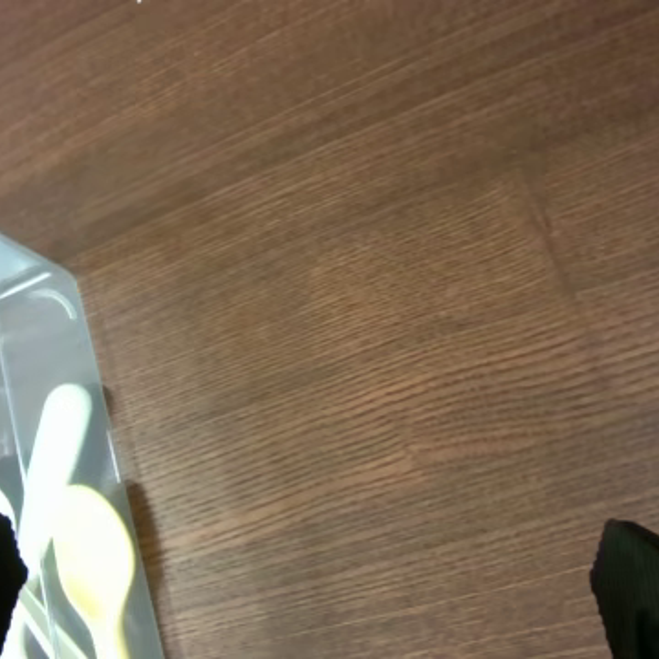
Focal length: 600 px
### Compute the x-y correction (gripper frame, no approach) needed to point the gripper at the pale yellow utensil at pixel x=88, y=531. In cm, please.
Shift 8.7 centimetres left and 10.1 centimetres down.

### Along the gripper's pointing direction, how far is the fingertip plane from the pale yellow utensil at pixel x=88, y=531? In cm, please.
It's 10.9 centimetres.

